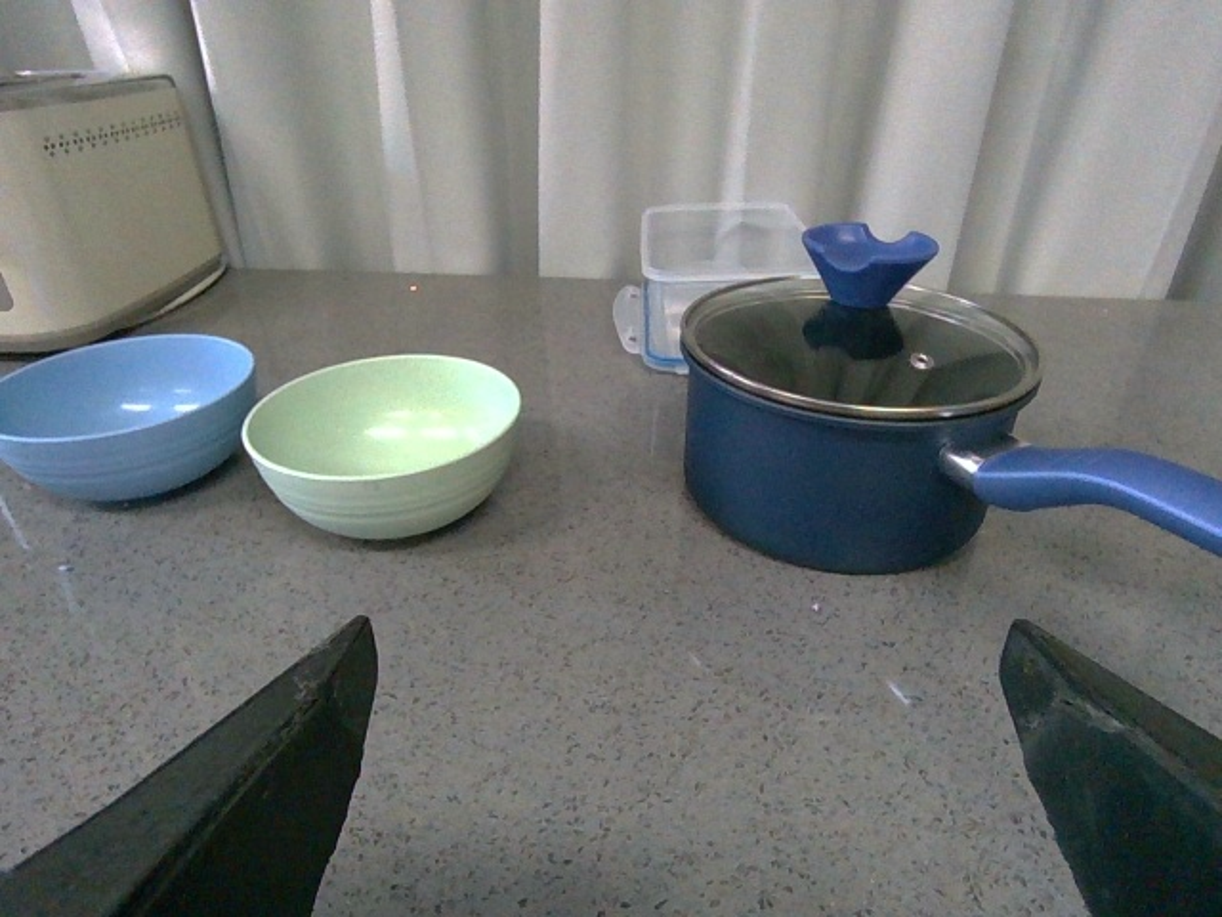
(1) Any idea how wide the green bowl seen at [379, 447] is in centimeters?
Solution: 12.3 cm
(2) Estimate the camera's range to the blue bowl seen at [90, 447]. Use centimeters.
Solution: 35.6 cm
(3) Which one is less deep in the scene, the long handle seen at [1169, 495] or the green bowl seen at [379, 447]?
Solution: The long handle
